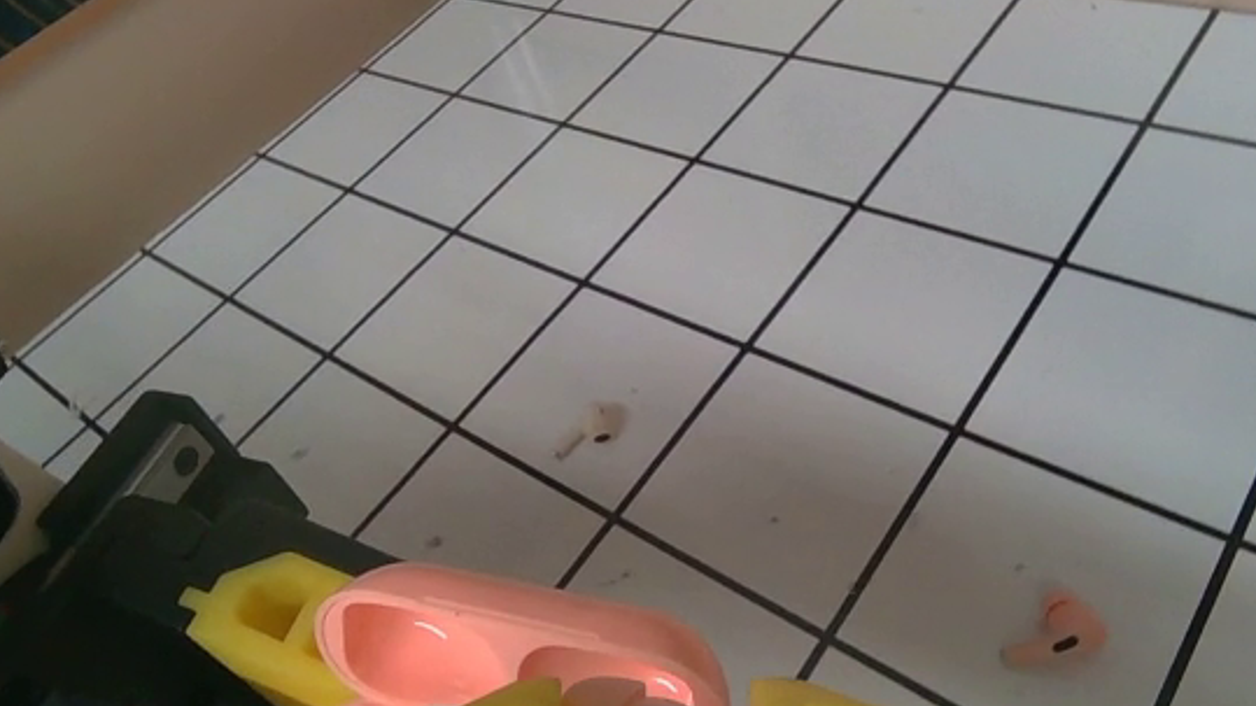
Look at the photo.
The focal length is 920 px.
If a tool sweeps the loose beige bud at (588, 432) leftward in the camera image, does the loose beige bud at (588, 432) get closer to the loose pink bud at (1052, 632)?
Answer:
no
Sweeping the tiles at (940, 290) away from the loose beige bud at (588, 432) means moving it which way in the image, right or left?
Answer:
right
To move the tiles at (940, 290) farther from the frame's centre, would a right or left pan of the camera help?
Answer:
left
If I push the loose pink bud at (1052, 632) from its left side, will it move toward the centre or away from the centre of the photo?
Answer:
away from the centre
